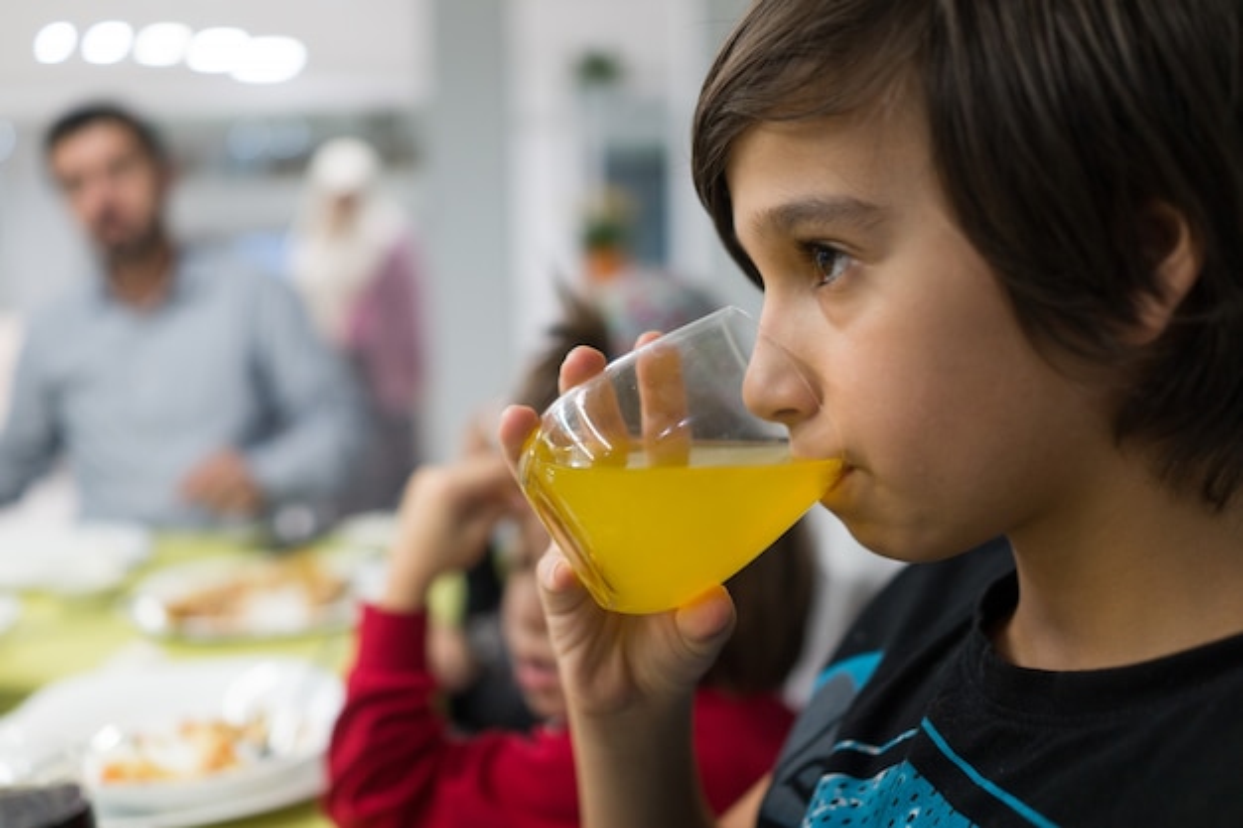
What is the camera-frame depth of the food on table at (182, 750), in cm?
126.6
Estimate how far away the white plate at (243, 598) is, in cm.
185.5
